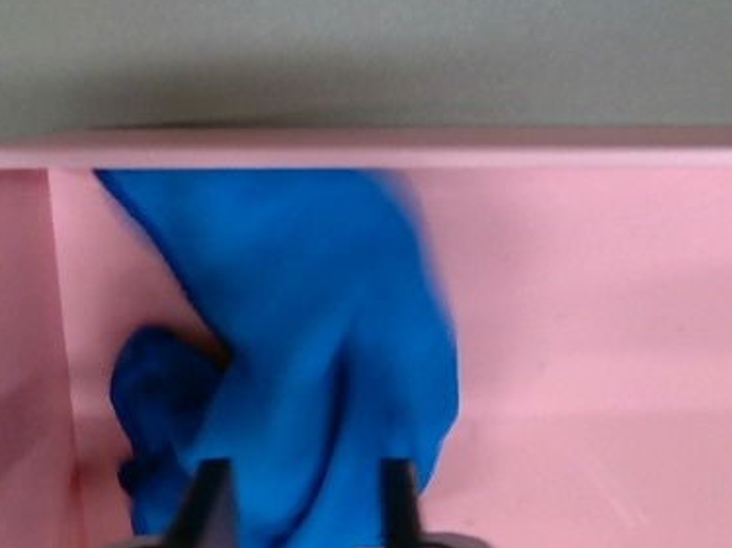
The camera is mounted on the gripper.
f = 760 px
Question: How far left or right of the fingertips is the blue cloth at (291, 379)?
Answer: 0.7 centimetres to the left.

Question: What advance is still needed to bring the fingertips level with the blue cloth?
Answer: 5.5 centimetres.

